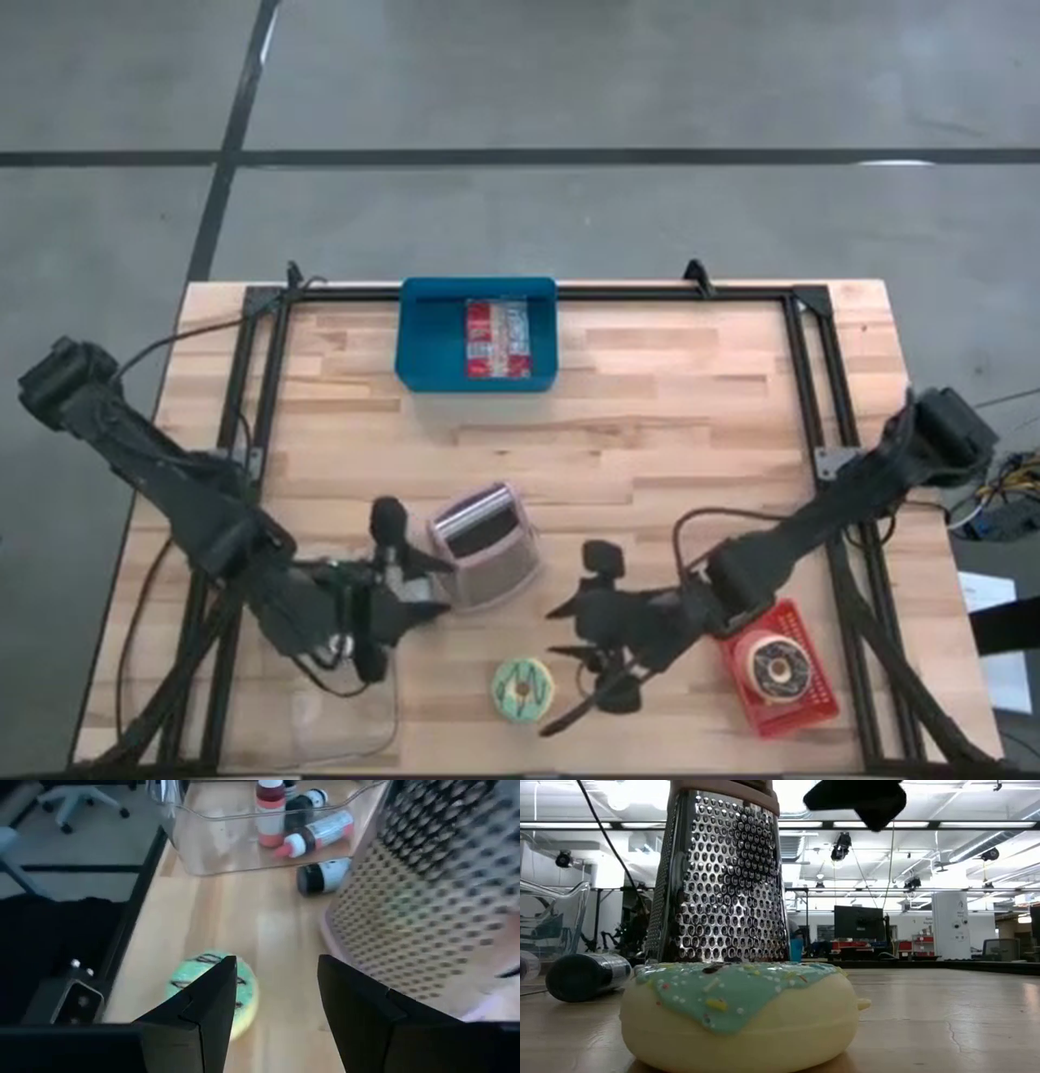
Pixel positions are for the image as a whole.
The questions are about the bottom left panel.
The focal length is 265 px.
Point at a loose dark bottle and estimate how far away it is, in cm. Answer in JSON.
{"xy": [320, 872], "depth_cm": 29.2}
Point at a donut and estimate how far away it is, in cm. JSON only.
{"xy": [188, 973], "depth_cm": 23.0}
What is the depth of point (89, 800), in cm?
203.7
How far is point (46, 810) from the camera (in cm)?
198.1
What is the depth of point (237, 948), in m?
0.28
